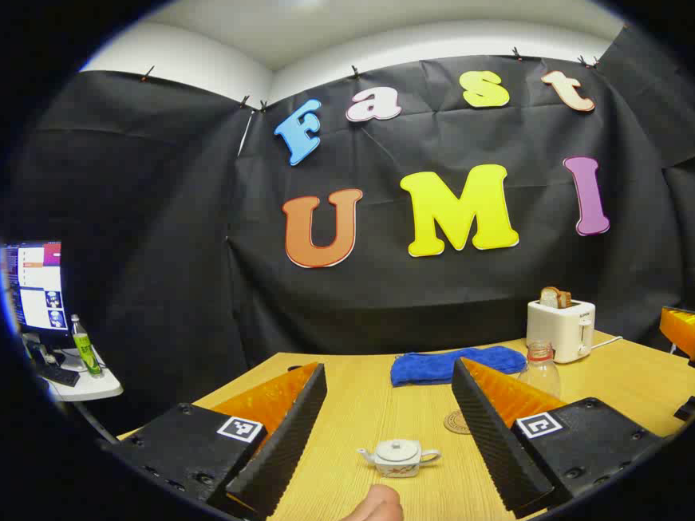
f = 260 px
### In this picture, how far from the camera is the coaster at (457,422)? I need it in millimetres. Tell me briefly.
I'd estimate 332 mm.

### How much distance separates the camera from the point at (470,108)? I need it in millimetres. Tell me briefly.
Close to 690 mm.

### Estimate the extra distance from the camera to the point at (227,185) compared with the table at (377,399). I need it in millimetres. Tell me briefly.
Close to 506 mm.

### Which object, the point at (319,282) or the point at (302,120), has more distance to the camera? Tell me briefly.
Looks like the point at (302,120).

### Camera-to-point at (280,283) range? I need it in millimetres. Tell me briefly.
The point at (280,283) sits about 865 mm away.

### Distance, the coaster at (457,422) to the table at (377,399)? I need it in millimetres. Tell me briefly.
That's roughly 190 mm.

### whether the point at (264,141) is farther from the viewer than the point at (554,127)
(yes/no)
Yes.

